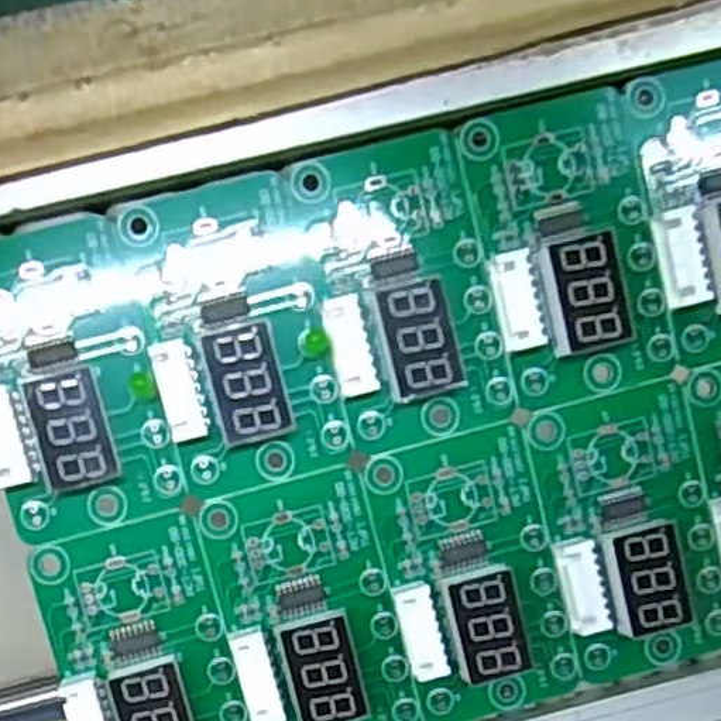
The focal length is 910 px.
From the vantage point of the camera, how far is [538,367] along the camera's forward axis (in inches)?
7.99

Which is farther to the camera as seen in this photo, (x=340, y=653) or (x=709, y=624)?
(x=709, y=624)

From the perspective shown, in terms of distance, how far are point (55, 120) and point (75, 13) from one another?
0.019 m

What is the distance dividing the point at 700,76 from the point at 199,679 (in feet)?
0.548

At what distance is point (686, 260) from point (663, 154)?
0.078 feet

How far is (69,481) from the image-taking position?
17.8 centimetres

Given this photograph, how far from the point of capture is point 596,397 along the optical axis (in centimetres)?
20.5

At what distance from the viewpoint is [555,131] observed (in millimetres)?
209

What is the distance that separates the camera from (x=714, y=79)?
21.7 cm

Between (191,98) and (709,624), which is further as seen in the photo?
(709,624)

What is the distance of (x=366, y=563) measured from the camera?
0.634ft

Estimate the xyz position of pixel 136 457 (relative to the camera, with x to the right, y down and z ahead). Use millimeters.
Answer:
(-47, 21, 187)

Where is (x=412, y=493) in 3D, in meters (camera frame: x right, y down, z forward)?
(0.011, 0.029, 0.197)

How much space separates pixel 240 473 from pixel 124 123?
0.234ft

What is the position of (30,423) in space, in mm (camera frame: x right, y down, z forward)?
(-66, 13, 177)

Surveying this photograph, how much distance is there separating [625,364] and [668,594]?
50 mm

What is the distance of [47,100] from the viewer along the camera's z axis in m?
0.180

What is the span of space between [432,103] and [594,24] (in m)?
0.036

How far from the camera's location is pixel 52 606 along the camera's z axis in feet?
0.594

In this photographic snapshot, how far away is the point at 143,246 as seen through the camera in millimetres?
192
